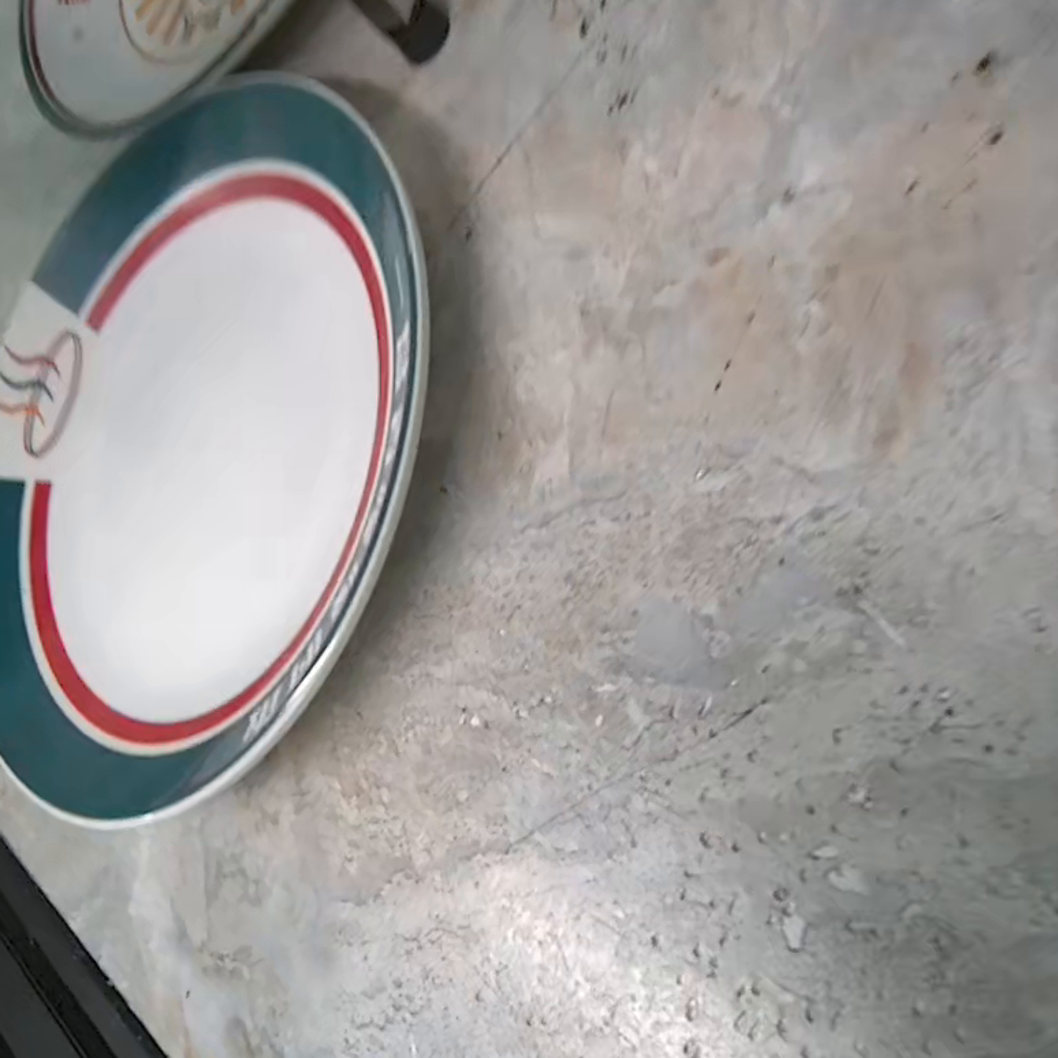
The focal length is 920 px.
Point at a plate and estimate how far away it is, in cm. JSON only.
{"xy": [198, 412], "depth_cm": 29.1}
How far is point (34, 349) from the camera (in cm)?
32.0
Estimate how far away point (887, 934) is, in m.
0.156
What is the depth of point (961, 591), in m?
0.159
